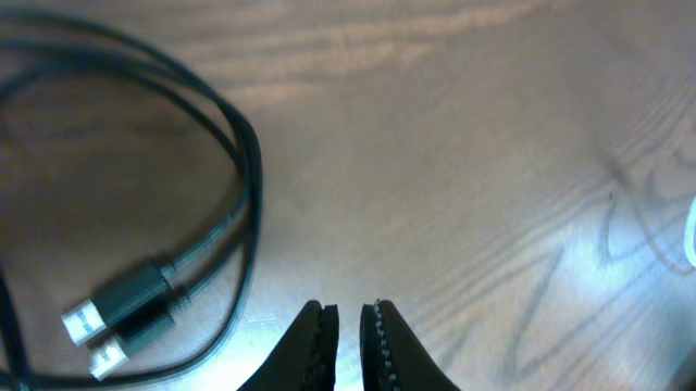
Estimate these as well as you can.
camera depth of the spot at pixel (389,266) = 21.4 centimetres
the spot at pixel (281,68) farther than the spot at pixel (206,307) by = 3.2 centimetres
further back: the spot at pixel (662,23) or the spot at pixel (289,83) = the spot at pixel (662,23)
